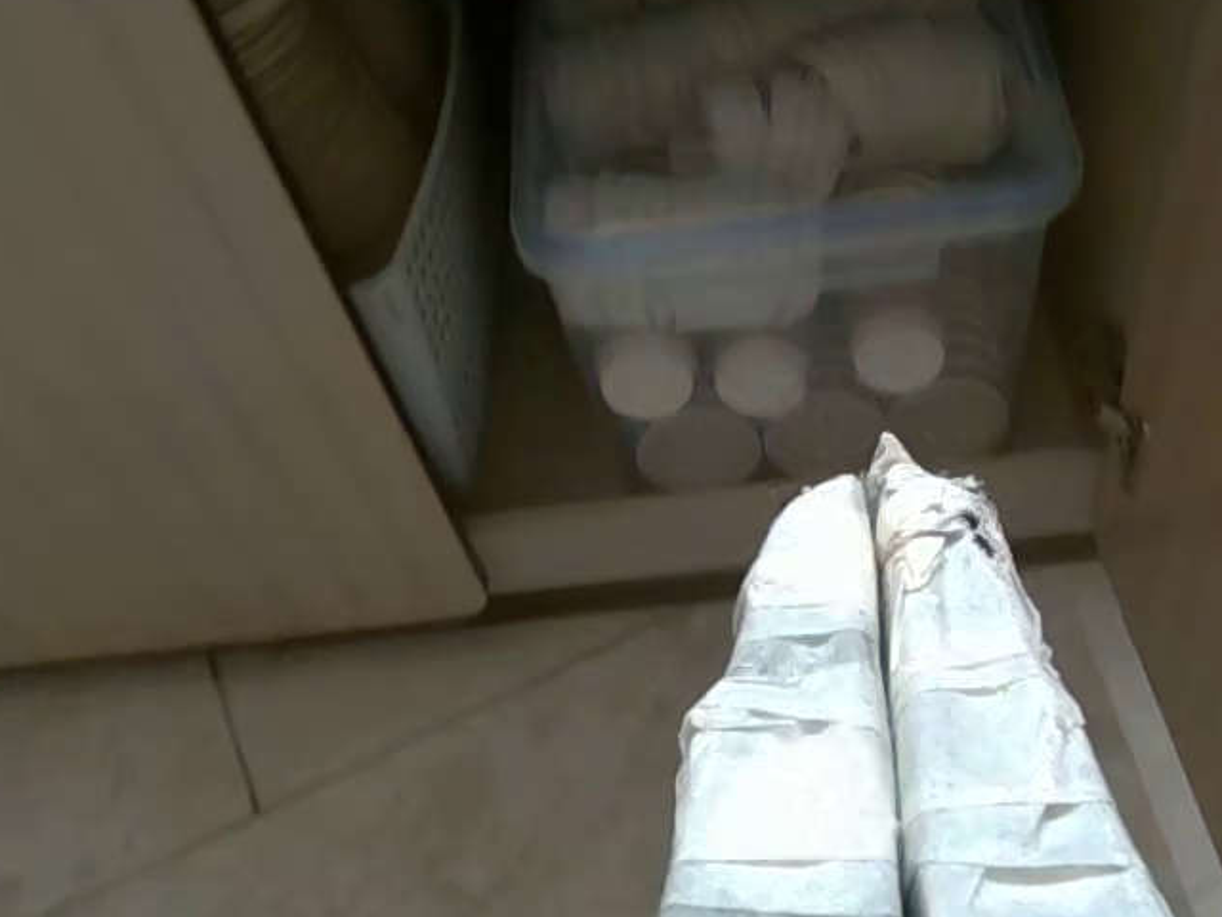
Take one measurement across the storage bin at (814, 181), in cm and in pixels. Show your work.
True span ≈ 30.0 cm
Edge pixels: (513, 198), (1079, 167)
Span in pixels = sqrt((1079 - 513)^2 + (198 - 167)^2) = 567 px
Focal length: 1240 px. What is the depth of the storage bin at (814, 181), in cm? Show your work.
Depth = focal length * true span / span in pixels = 1240 * 30.0 / 567 = 65.6 cm
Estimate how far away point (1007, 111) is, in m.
0.71
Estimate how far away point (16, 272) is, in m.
0.55
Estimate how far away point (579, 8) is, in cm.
76.2
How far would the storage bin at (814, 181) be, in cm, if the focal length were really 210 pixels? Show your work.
Depth = focal length * true span / span in pixels = 210 * 30.0 / 567 = 11.1 cm
